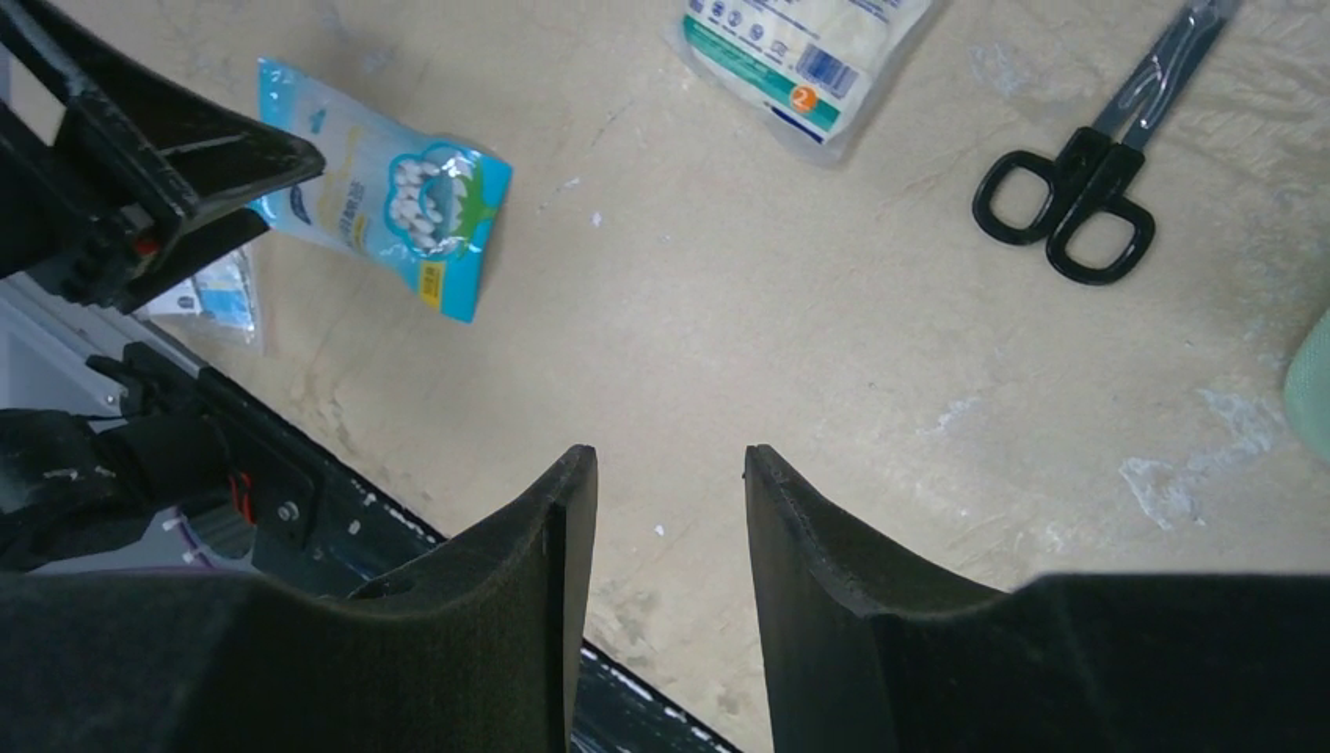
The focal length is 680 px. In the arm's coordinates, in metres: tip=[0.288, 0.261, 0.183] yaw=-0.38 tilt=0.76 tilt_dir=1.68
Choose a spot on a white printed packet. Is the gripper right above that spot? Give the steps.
White printed packet: at (805, 55)
Spot straight below the gripper: (834, 335)
Gap right in the image ≈ -0.013 m
Gap up in the image ≈ 0.112 m
Image right, in the arm's axes = (cos(yaw), sin(yaw)) = (cos(-0.38), sin(-0.38)) = (0.929, -0.371)
Image up, in the arm's axes = (-sin(yaw), cos(yaw)) = (0.371, 0.929)
Move = gap right · image right + gap up · image up = -0.013 · (0.929, -0.371) + 0.112 · (0.371, 0.929) = (0.029, 0.109) m
Goal = tip + move = (0.288, 0.261) + (0.029, 0.109) = (0.317, 0.370) m
Length of the move = √(0.029² + 0.109²) = 0.113 m
Lined up (within 0.02 m)? 0.113 ≥ 0.02, so no
